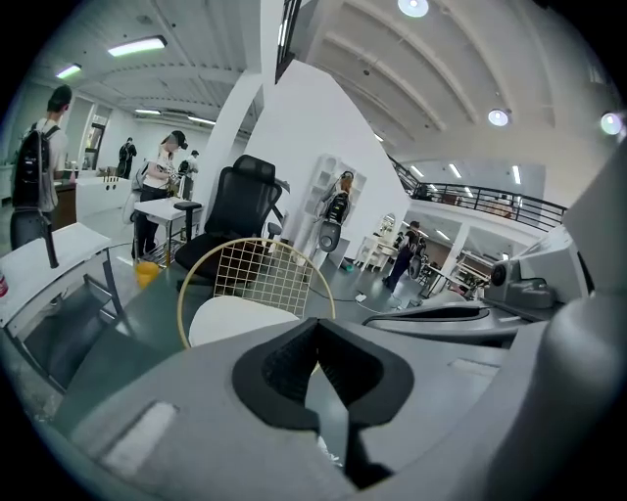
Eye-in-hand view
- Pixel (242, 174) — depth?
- 1.02 meters
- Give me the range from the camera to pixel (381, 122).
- 5.05 meters
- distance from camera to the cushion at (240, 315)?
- 0.48 meters
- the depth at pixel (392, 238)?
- 3.58 meters
